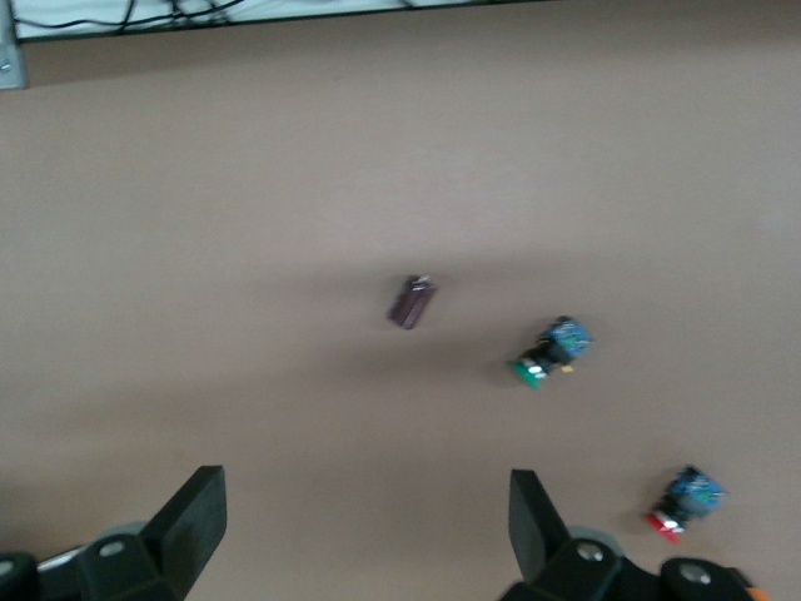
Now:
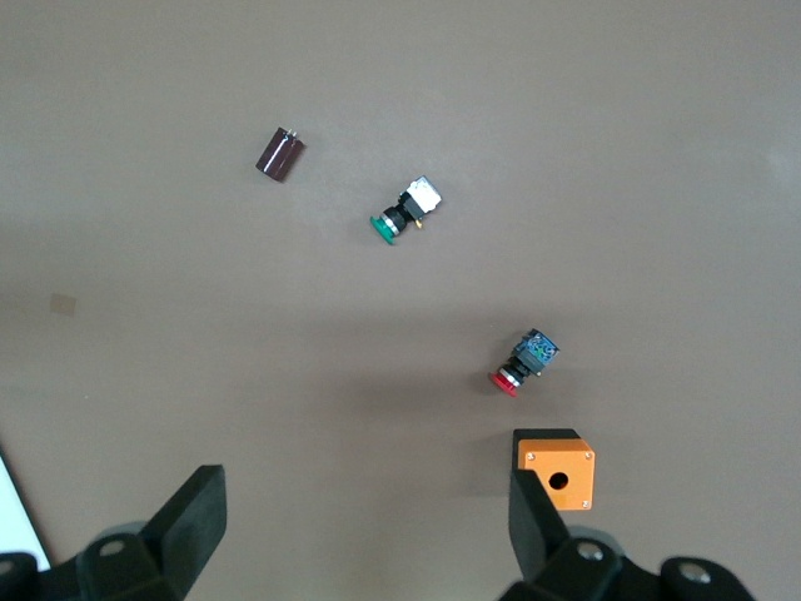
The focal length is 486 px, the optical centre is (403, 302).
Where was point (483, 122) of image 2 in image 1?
[628, 252]
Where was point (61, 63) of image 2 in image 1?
[178, 221]
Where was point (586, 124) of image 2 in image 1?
[742, 246]
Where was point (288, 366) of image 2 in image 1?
[423, 514]
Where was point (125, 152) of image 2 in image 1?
[245, 306]
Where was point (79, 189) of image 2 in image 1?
[199, 346]
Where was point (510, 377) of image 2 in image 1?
[671, 522]
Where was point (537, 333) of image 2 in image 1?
[698, 474]
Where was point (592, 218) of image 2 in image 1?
[752, 345]
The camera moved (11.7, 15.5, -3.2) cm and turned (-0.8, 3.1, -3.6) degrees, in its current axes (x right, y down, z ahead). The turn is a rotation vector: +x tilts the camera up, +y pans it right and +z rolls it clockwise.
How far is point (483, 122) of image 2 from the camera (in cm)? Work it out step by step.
Same point in image 1: (628, 252)
Lens distortion: small
Corrected for the turn = (628, 252) rotated by (0.8, -3.1, 3.6) degrees = (600, 259)
Disparity in y = 259 - 122 = 137 px
Pixels from centre = 259 - 302 = -43 px
Depth = (focal length × move down - pixels from centre × move ahead) / disparity = (486 × 15.5 - (-43) × (-3.2)) / 137 = (7533 - 137.6) / 137 = 7395.4 / 137 = 54.0 cm
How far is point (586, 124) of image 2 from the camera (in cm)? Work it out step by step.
Same point in image 1: (742, 246)
Lens distortion: small
Corrected for the turn = (742, 246) rotated by (0.8, -3.1, 3.6) degrees = (708, 261)
Disparity in y = 261 - 124 = 137 px
Pixels from centre = 261 - 302 = -41 px
Depth = (focal length × move down - pixels from centre × move ahead) / disparity = (486 × 15.5 - (-41) × (-3.2)) / 137 = (7533 - 131.2) / 137 = 7401.8 / 137 = 54.0 cm
